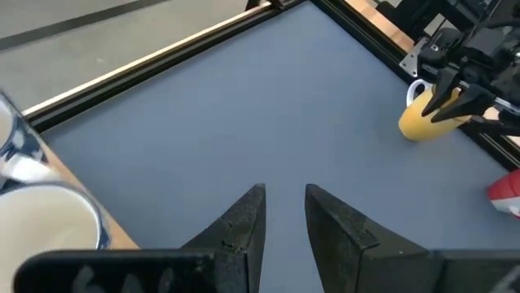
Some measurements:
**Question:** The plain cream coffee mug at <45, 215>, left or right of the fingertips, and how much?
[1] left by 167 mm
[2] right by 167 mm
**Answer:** [1] left by 167 mm

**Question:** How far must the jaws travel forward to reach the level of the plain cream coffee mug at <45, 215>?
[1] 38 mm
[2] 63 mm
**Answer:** [2] 63 mm

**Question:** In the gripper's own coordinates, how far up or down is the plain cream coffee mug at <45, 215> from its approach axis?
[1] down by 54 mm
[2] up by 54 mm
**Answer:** [1] down by 54 mm

